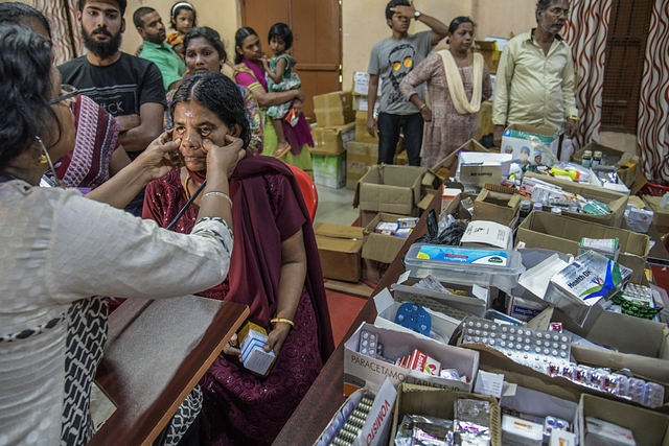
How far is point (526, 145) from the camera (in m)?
2.743
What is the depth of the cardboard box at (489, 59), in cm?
470.7
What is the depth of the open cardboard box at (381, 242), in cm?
286.9
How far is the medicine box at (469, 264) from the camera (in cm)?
137.7
